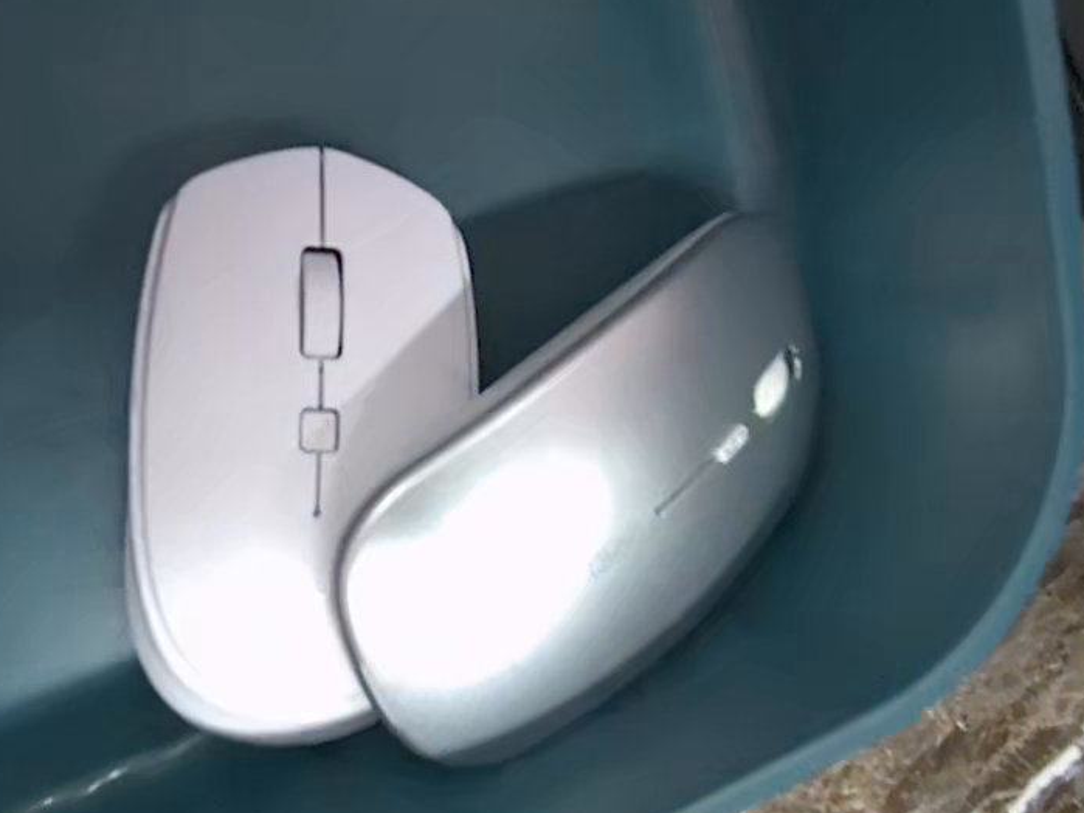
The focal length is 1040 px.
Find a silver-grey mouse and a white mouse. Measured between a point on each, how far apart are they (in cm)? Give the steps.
Silver-grey mouse: at (546, 550), depth ≈ 16.7 cm
White mouse: at (307, 317), depth ≈ 17.0 cm
Gap across the image ≈ 5.2 cm
Depth gap = 17.0 - 16.7 = 0.3 cm
Straight-line distance = sqrt(gap across the image^2 + depth gap^2) = sqrt(5.2^2 + 0.3^2) = 5.2 cm
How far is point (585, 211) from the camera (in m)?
0.203
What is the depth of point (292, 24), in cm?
18.3
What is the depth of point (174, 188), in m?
0.183
